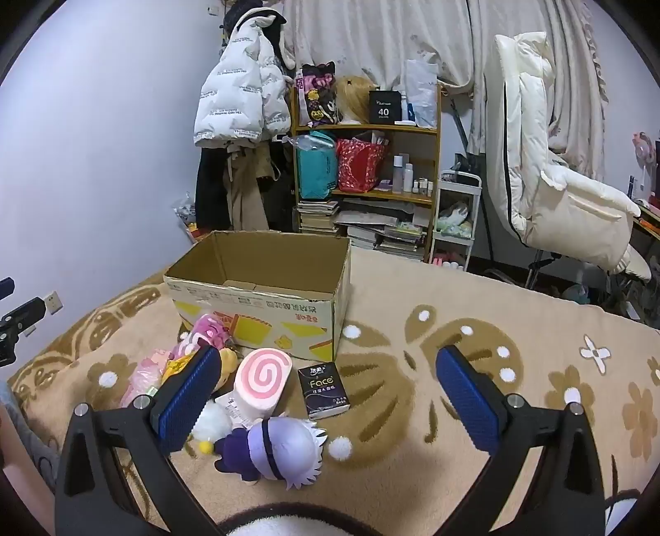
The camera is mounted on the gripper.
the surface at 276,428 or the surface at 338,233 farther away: the surface at 338,233
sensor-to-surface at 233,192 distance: 119.1 cm
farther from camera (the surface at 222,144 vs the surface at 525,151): the surface at 222,144
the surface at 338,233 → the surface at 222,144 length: 71.4 cm
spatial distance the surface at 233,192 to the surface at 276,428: 121.6 cm
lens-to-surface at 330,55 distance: 99.2 cm
